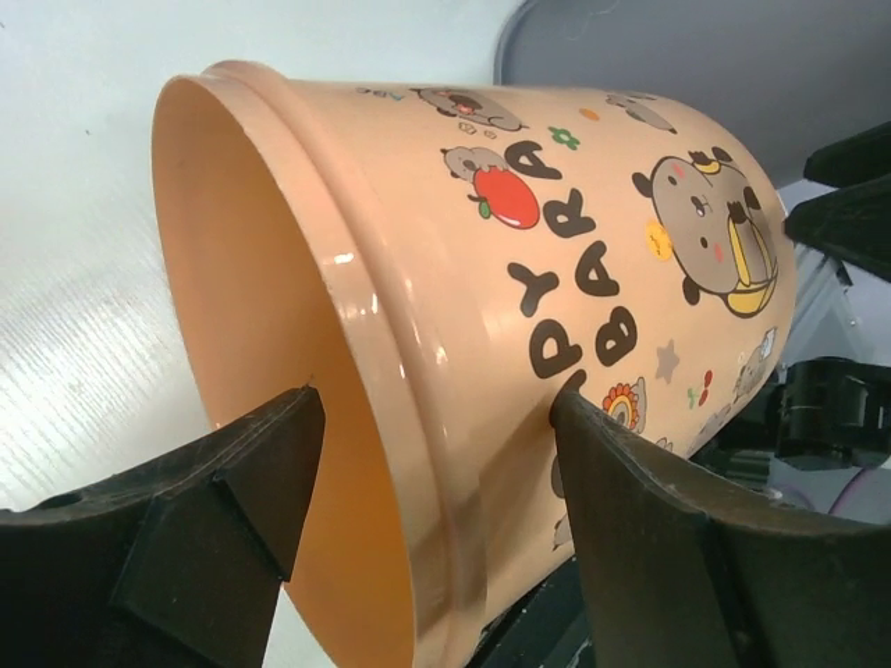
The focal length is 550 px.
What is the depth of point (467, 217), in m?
0.127
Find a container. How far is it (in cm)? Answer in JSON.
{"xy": [440, 256], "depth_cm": 11.8}
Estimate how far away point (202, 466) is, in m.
0.089
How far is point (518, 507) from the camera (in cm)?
13.6
